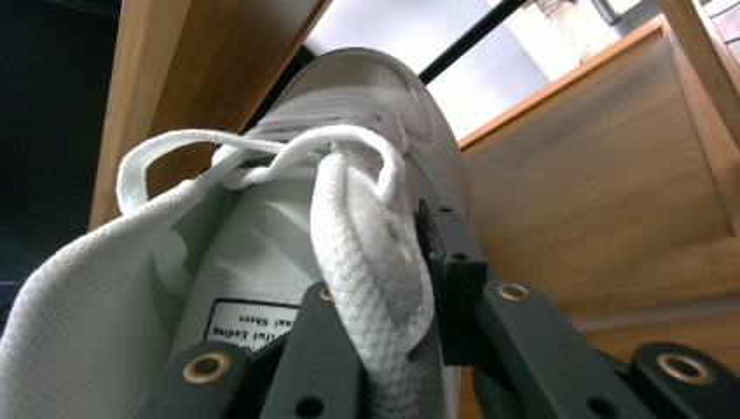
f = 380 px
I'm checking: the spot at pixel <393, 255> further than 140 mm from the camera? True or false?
False
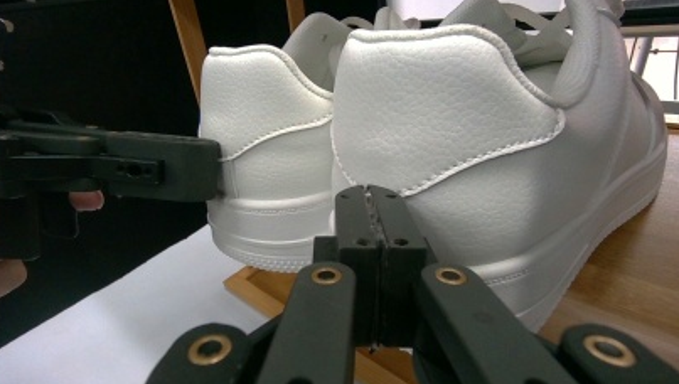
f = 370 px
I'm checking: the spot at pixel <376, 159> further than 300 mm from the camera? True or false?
False
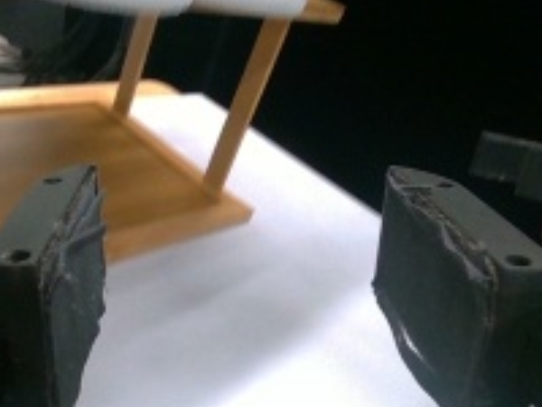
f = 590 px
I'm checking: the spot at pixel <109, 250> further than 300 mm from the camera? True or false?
True
